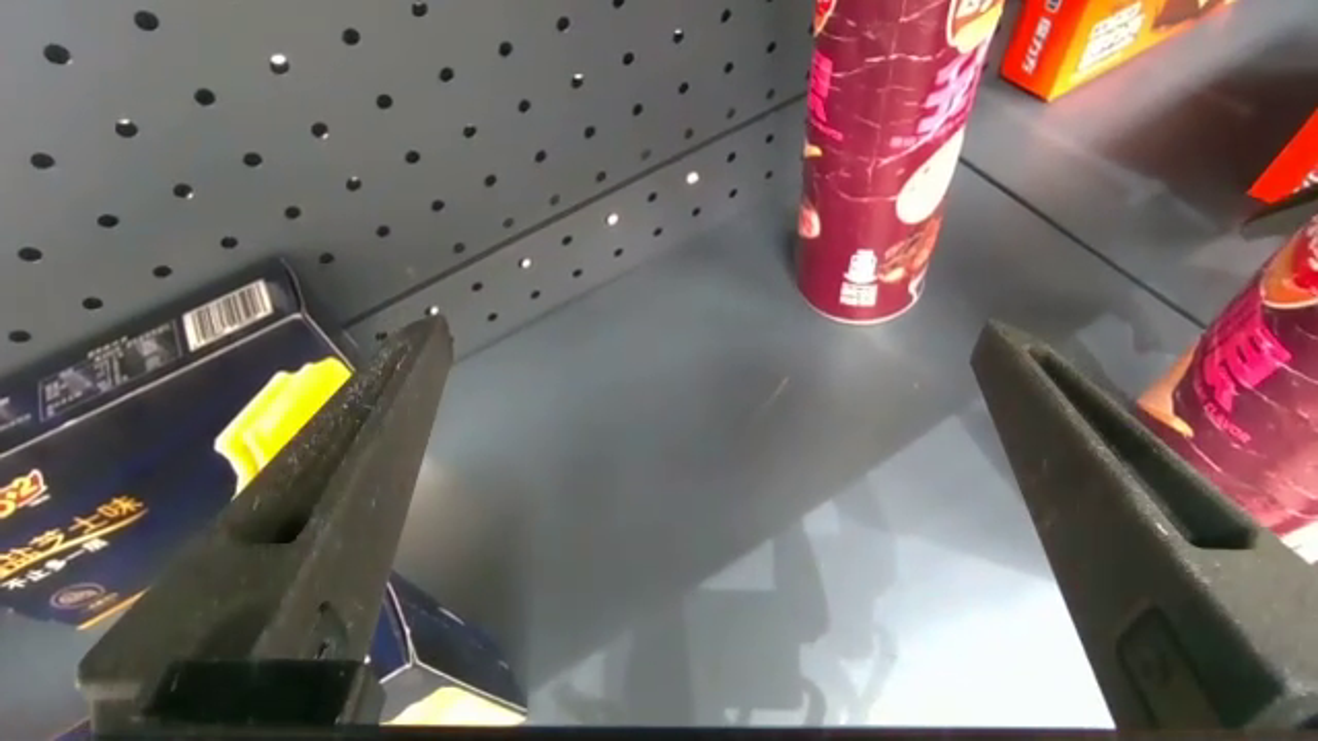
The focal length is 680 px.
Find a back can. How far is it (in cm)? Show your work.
Pixel: (876, 167)
Endpoints: (805, 152), (957, 164)
Apparent span = sqrt((957 - 805)^2 + (164 - 152)^2) = 152 px
Physical span ≈ 5.8 cm
Depth = focal length * physical span / apparent span = 680 * 5.8 / 152 = 25.9 cm
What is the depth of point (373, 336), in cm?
30.7
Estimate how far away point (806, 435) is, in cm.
30.4
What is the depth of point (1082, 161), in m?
0.372
